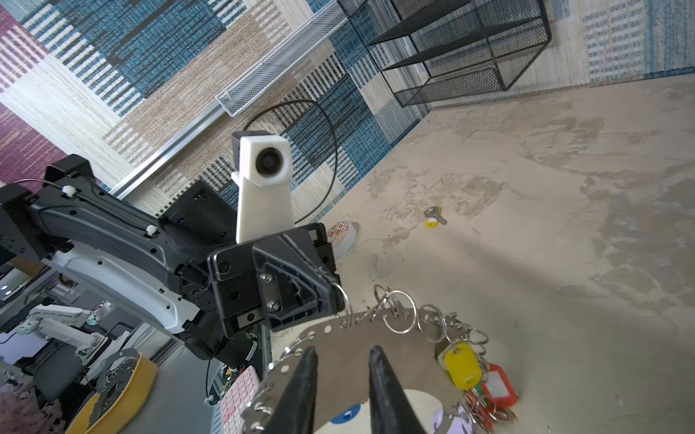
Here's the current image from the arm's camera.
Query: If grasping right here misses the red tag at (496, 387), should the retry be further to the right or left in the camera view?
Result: right
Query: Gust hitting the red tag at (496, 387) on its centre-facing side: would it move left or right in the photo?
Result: right
